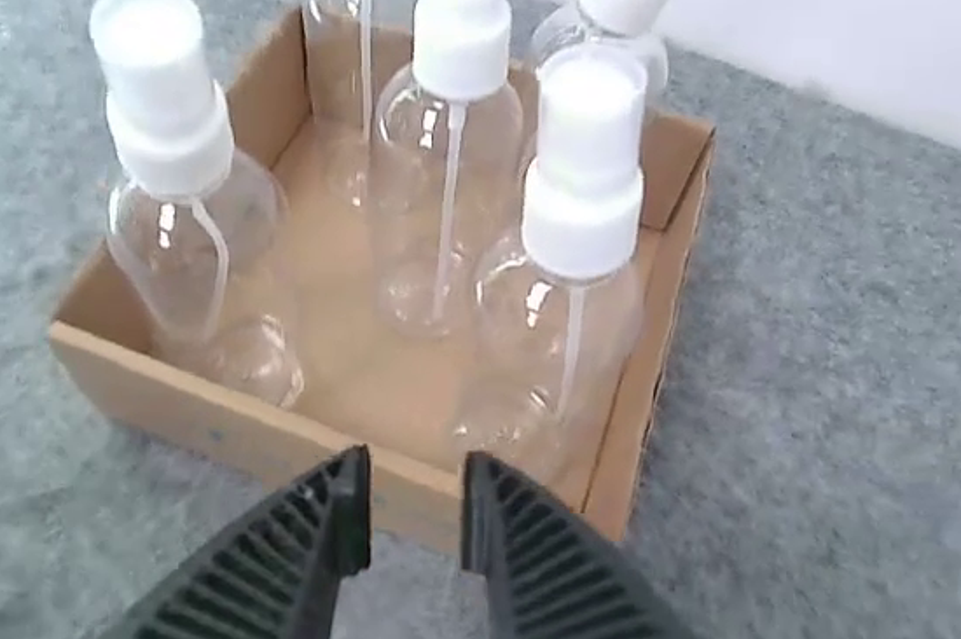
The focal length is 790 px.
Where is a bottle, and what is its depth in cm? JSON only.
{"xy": [194, 208], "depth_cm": 16.5}
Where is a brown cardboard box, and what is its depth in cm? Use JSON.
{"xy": [381, 391], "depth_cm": 26.5}
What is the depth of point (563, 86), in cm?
13.7
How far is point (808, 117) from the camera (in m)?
0.358
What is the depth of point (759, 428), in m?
0.272
